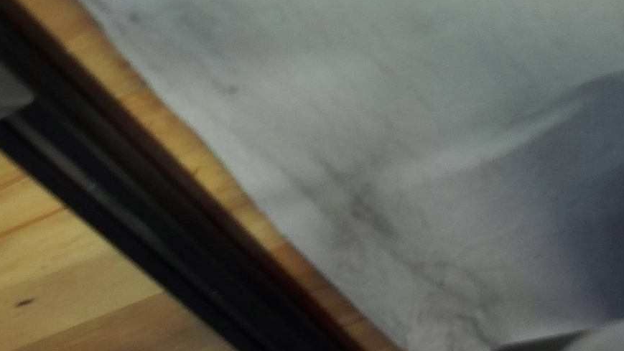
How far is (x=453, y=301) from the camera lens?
0.238 metres

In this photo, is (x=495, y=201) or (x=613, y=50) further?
(x=495, y=201)

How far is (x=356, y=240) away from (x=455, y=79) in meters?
0.063

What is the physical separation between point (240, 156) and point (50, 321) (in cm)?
10.8

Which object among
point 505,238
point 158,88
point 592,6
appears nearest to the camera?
point 592,6

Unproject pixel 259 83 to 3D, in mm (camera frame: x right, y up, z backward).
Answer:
(-12, 22, -186)

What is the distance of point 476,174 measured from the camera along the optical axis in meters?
0.201

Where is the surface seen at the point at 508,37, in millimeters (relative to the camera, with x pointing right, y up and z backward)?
(46, 32, -170)

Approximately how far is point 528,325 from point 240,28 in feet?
0.456

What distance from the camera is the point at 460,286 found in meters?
0.234

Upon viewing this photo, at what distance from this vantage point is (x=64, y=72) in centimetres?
18.9

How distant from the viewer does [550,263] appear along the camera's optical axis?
0.223m

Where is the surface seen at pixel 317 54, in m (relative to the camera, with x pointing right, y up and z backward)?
(0.001, 0.028, -0.179)

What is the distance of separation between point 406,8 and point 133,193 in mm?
86

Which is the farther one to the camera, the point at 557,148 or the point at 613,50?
the point at 557,148

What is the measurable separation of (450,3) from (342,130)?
4.5cm

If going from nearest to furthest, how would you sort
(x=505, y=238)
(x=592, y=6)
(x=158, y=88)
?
(x=592, y=6)
(x=158, y=88)
(x=505, y=238)

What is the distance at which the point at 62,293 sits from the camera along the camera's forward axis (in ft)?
0.852

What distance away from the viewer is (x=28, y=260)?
9.78 inches

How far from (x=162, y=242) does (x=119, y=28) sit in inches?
2.44

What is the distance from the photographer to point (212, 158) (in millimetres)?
207

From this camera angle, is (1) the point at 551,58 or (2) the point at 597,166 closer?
(1) the point at 551,58

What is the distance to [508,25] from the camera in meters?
0.168
